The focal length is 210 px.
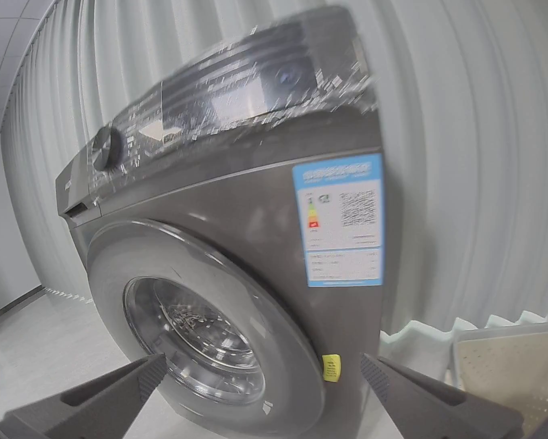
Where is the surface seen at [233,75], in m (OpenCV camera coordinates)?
(-0.032, -0.121, 0.158)

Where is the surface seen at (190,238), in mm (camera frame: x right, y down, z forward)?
(-92, 20, 218)

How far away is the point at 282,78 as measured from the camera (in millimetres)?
145

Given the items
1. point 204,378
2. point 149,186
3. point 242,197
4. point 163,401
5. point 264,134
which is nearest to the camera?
point 264,134

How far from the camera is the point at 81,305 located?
57.75 inches

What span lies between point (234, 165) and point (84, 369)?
1425mm

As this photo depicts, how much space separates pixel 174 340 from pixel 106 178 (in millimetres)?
393

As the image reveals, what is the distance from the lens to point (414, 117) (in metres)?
0.574

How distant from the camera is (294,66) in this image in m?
0.141

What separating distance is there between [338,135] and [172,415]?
3.074ft

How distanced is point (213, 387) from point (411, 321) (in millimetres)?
827

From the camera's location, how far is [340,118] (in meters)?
0.145

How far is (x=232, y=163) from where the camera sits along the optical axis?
0.181 m

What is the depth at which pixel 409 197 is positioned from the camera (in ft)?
2.074

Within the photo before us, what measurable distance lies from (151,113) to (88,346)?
1.562 m

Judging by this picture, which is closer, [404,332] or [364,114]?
[364,114]

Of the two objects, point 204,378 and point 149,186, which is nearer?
point 149,186

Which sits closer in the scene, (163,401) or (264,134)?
(264,134)

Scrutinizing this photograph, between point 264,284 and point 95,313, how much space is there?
6.512 feet

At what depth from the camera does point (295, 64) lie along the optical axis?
140 mm

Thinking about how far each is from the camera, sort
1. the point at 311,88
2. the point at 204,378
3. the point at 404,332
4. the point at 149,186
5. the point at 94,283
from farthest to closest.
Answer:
the point at 404,332 → the point at 204,378 → the point at 94,283 → the point at 149,186 → the point at 311,88

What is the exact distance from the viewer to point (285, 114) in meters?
0.150

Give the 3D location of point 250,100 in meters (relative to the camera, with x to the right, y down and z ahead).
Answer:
(-0.017, -0.094, 0.156)
